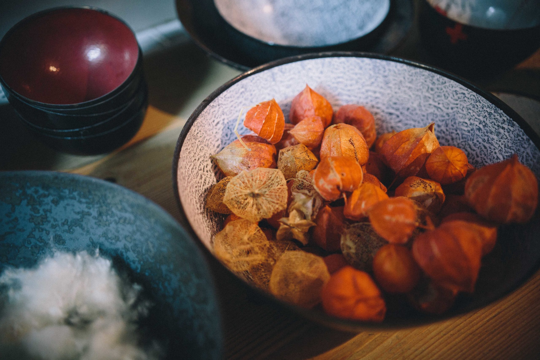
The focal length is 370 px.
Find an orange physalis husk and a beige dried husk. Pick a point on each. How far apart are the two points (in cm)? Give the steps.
Orange physalis husk: at (450, 255), depth ≈ 21.5 cm
Beige dried husk: at (256, 194), depth ≈ 27.4 cm
Offset across the image ≈ 11.9 cm
Depth offset = 27.4 - 21.5 = 5.9 cm
Distance = √(offset across the image² + depth offset²) = √(11.9² + 5.9²) = 13.3 cm
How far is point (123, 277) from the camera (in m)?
0.265
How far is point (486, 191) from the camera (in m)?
0.233
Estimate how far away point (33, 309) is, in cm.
25.6
